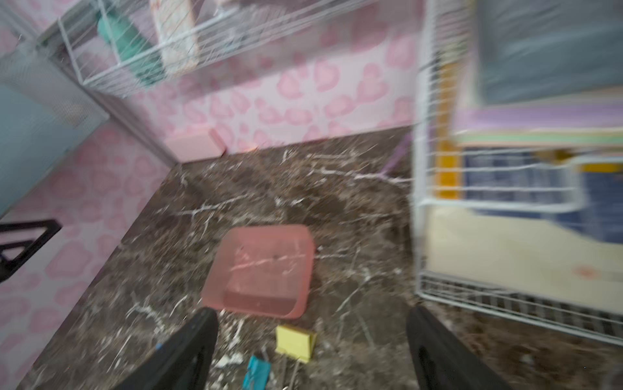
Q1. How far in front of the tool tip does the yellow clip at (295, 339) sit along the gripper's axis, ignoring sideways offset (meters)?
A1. Around 0.116 m forward.

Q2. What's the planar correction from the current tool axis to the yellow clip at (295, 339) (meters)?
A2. The gripper should go 0.019 m to the left and 0.198 m down.

